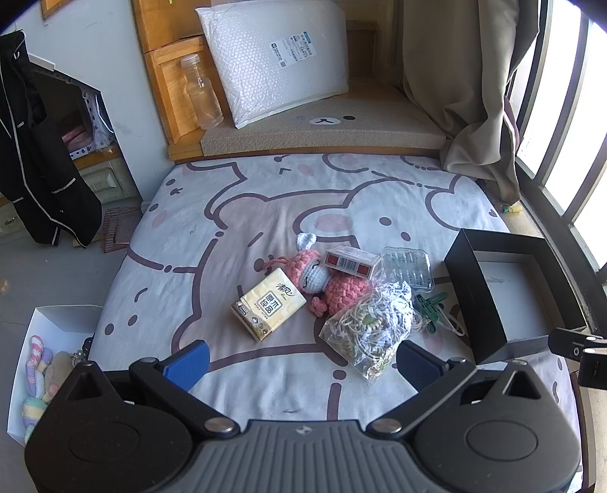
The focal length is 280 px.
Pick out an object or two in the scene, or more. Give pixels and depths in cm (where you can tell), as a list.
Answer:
- white box [57,322]
- crochet doll [323,278]: 33.7 cm

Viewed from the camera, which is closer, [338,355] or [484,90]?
[338,355]

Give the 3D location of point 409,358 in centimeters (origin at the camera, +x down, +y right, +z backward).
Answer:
(3.7, 4.8, -11.8)

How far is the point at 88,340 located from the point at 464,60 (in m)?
1.019

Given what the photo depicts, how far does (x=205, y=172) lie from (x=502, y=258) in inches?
23.75

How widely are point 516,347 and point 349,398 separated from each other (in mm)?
211

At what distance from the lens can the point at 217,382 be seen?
0.984 ft

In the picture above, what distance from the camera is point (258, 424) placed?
0.060 metres

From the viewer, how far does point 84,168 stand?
0.587 metres

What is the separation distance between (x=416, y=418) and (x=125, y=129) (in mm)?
721

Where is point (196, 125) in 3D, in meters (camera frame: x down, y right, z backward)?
(-0.361, -0.252, -0.571)

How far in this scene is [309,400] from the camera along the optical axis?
28.7 centimetres

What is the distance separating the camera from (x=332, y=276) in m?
0.340

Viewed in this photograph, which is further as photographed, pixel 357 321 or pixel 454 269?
pixel 454 269

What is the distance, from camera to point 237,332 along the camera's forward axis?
337mm

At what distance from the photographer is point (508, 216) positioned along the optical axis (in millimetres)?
547

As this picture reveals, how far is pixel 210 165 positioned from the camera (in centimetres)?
56.6

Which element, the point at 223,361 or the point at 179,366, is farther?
the point at 223,361
